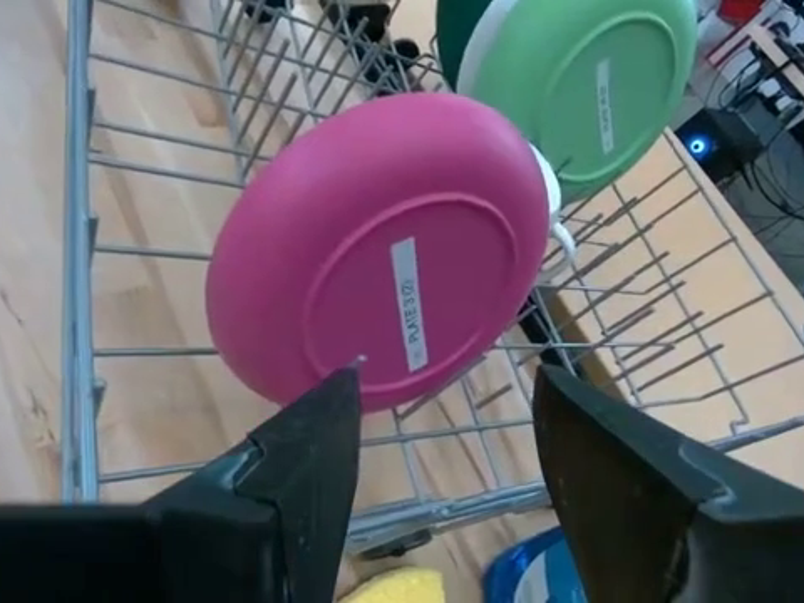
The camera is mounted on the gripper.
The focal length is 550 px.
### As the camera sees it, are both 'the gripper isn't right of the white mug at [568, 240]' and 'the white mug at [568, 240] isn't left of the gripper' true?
yes

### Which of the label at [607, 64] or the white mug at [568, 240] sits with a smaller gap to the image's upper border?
the label

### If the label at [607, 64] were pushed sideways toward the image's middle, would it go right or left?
left

